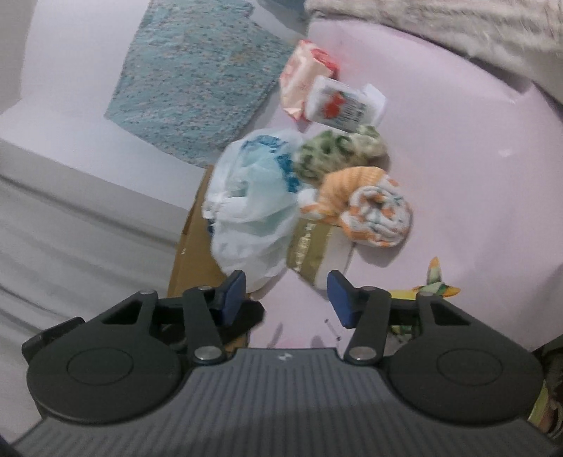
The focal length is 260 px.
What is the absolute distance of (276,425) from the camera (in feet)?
0.122

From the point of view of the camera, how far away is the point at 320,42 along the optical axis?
488 millimetres

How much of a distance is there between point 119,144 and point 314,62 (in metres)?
2.067

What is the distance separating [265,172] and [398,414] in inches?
11.64

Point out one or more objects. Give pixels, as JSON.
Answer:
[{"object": "green-and-white rolled cloth", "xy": [338, 151]}, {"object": "rolled orange-and-white towel", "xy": [373, 207]}]

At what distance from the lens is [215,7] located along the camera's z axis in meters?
1.278

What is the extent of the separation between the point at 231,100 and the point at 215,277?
1.686 meters

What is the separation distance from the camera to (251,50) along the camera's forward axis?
1.520 metres

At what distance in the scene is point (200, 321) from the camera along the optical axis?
0.243ft

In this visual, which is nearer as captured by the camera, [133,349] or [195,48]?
[133,349]

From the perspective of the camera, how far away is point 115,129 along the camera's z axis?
5.601 ft

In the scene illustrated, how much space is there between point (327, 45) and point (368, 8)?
0.185 metres

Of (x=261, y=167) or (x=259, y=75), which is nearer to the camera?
(x=261, y=167)

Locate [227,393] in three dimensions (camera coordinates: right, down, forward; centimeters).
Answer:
(-1.2, 3.4, 4.5)

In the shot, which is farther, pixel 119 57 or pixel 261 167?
pixel 119 57

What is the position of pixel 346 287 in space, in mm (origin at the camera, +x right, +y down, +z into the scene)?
(25, 26, 106)

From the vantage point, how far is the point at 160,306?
8.3cm

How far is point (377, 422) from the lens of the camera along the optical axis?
3.6 centimetres
